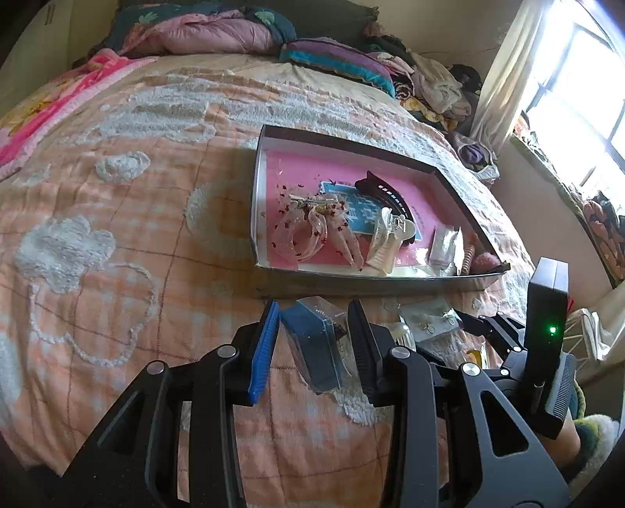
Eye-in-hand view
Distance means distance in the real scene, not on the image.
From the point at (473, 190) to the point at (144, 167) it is 64.3 centimeters.
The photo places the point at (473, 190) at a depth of 47.7 centimeters.
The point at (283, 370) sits 14.8 centimeters from the camera.
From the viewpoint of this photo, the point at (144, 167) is 22.1 centimeters away.
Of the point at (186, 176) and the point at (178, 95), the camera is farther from the point at (178, 95).
